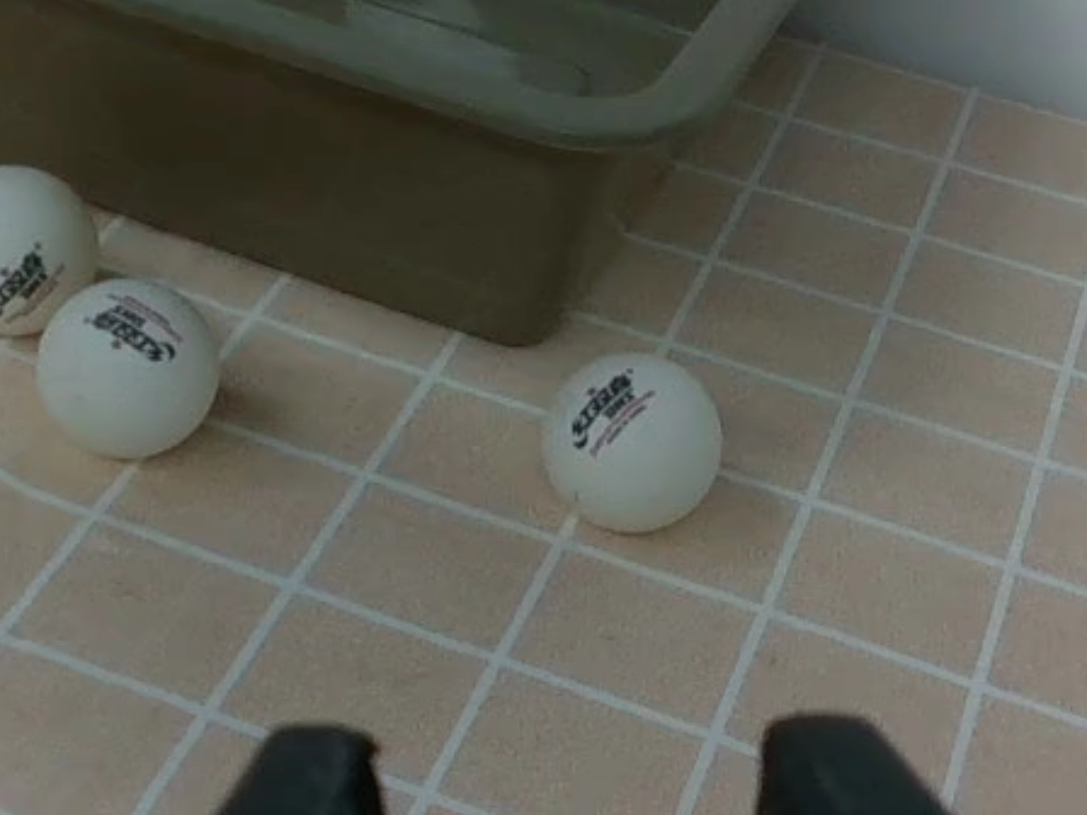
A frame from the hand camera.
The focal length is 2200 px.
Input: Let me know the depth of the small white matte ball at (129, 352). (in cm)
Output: 47.4 cm
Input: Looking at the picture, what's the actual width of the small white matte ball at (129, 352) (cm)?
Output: 3.9 cm
